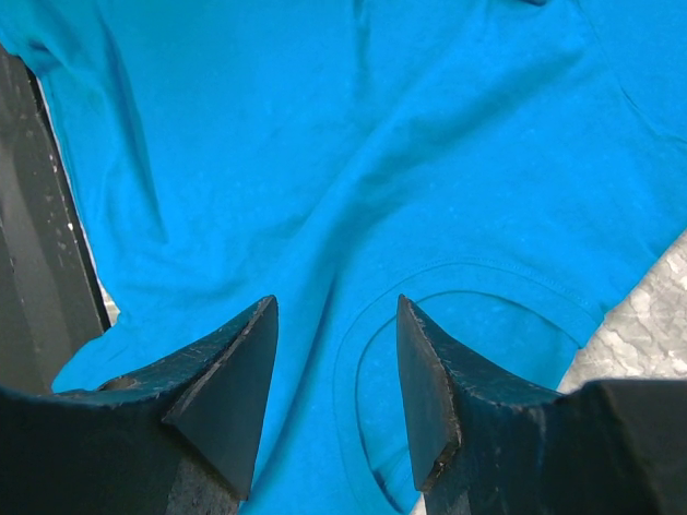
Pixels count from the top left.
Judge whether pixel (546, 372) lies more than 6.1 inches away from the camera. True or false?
True

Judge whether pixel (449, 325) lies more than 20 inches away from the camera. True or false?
False

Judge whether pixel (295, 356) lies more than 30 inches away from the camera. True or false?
False

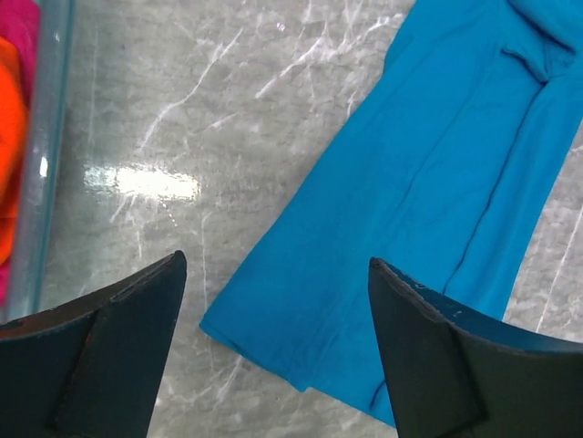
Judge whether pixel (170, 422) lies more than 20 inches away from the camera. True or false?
False

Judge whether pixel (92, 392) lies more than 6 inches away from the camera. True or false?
False

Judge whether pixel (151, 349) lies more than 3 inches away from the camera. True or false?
True

